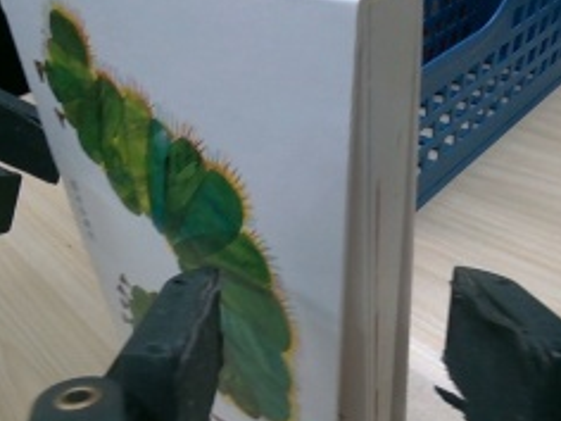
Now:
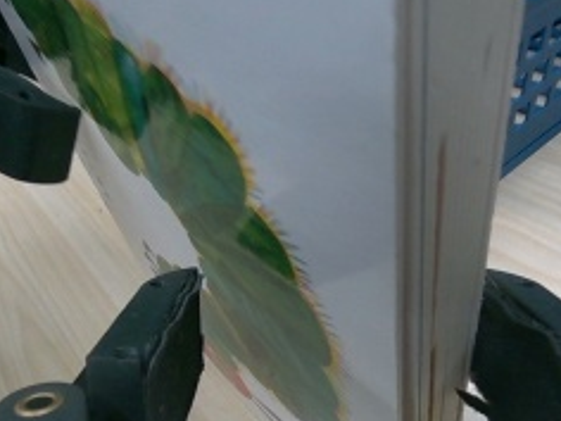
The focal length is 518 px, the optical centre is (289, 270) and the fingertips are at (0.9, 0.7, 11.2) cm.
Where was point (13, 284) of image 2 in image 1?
out of view
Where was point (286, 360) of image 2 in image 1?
[250, 356]
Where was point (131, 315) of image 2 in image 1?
[159, 312]
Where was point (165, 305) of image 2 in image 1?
[190, 302]
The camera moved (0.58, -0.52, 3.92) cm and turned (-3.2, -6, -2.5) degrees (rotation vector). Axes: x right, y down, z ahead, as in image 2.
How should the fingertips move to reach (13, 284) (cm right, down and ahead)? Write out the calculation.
Match in image 1: out of view, so can't triangulate
Depth by eye: about 27.3 cm
Right of the camera: about -14.7 cm
Down from the camera: about 0.7 cm
From the fingertips = (right, down, depth) - fingertips = (-14.7, 0.7, 27.3) - (0.9, 0.7, 11.2) = (-15.6, 0.0, 16.1) cm
Between the fingers? no
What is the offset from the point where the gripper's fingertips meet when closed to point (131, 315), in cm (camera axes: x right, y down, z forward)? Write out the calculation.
Match in image 1: (159, 312)
Lens distortion: small
Corrected for the turn = (159, 312) rotated by (3.2, 6, 2.5) degrees = (215, 278)
Shift in x = 215 - 131 = 84 px
Pixels from centre = 215 - 289 = -74 px
Depth = (focal length * move right - pixels from centre * move ahead) / shift = (518 * 0.58 - (-74) * 3.92) / 84 = (300.44 - (-290.08)) / 84 = 590.52 / 84 = 7.0 cm
Right of the camera = (x - centre x) * depth / focal length = (131 - 289) * 7.0 / 518 = -2.1 cm
Down from the camera = (y - centre y) * depth / focal length = (315 - 270) * 7.0 / 518 = 0.6 cm
From the fingertips = (right, down, depth) - fingertips = (-2.1, 0.6, 7.0) - (0.9, 0.7, 11.2) = (-3.0, -0.1, -4.2) cm
Between the fingers? maybe
